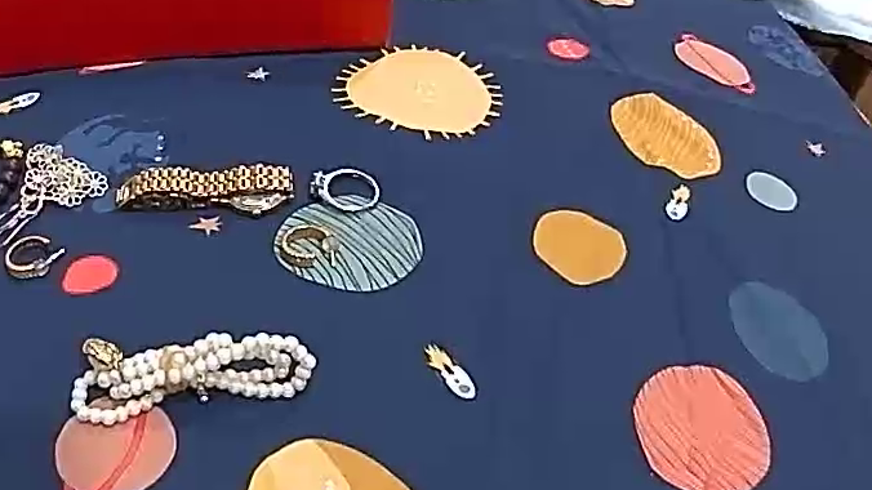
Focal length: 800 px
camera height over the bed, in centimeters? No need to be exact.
19
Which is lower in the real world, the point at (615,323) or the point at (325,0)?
point at (615,323)
